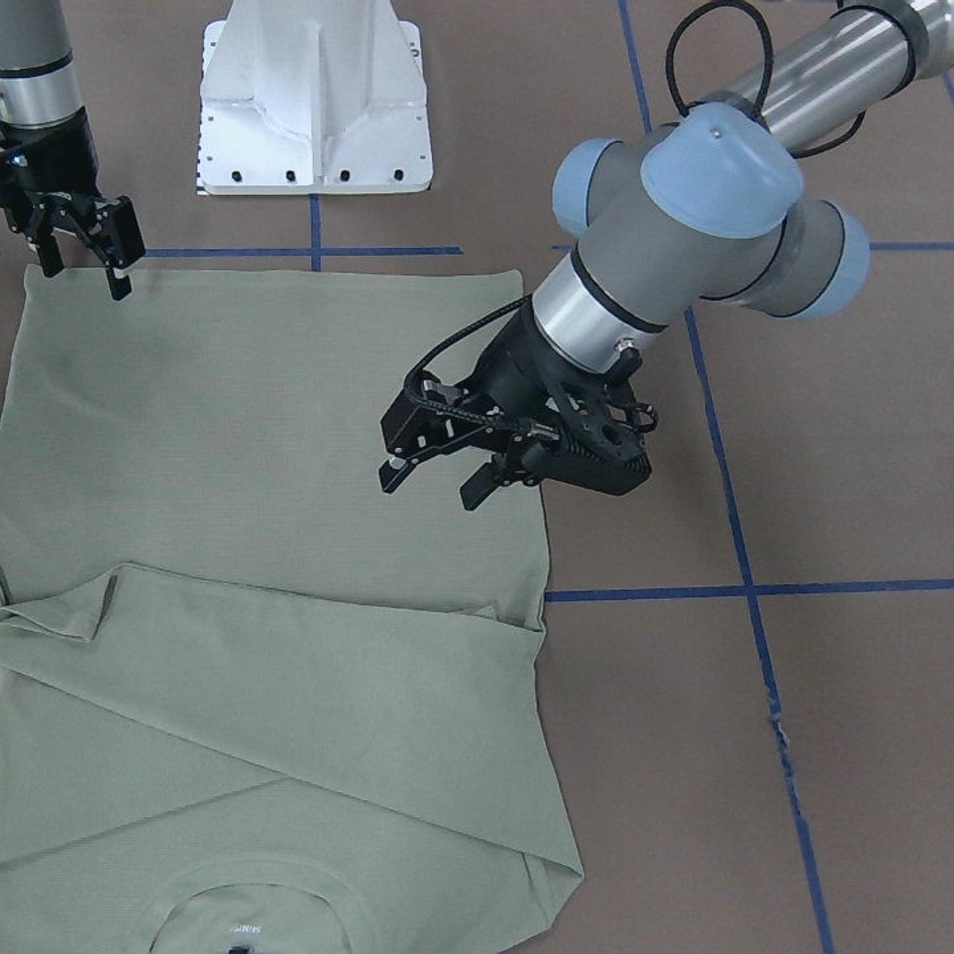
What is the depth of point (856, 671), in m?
0.828
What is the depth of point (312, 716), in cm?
78.4
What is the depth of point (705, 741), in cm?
79.7
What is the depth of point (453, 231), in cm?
101.6
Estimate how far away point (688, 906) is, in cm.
74.3
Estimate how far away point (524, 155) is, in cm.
106.9
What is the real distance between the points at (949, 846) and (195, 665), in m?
0.657
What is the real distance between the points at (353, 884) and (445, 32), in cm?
97.6
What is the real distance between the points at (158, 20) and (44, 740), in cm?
86.8
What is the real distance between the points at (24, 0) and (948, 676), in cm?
96.6
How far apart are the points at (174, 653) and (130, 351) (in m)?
0.320
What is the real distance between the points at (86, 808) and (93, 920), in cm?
8.4
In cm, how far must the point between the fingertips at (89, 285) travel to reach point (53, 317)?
6.1
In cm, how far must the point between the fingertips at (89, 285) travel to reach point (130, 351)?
7.5
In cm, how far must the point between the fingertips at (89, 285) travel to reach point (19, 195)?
10.2
